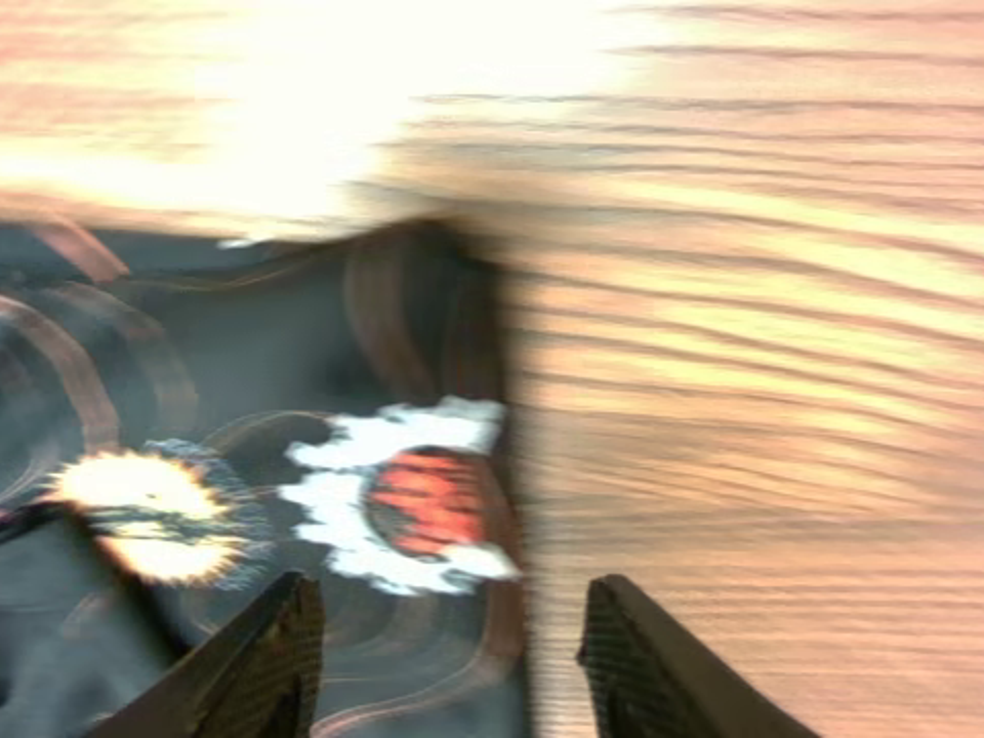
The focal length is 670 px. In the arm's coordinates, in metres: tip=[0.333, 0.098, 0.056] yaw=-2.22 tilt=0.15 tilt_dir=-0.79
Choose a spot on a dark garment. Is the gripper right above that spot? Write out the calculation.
Dark garment: at (259, 388)
Going straight down, the gripper lands at: (447, 484)
Error right in the image ≈ -0.037 m
Error up in the image ≈ 0.020 m
Image right, in the arm's axes = (cos(yaw), sin(yaw)) = (cos(-2.22), sin(-2.22)) = (-0.605, -0.797)
Image up, in the arm's axes = (-sin(yaw), cos(yaw)) = (0.797, -0.605)
Move = error right × image right + error up × image up = -0.037 × (-0.605, -0.797) + 0.020 × (0.797, -0.605) = (0.038, 0.017) m
Target = tip + move = (0.333, 0.098) + (0.038, 0.017) = (0.371, 0.115) m
Distance to move = √(0.038² + 0.017²) = 0.042 m
Lined up (within 0.02 m)? 0.042 ≥ 0.02, so no
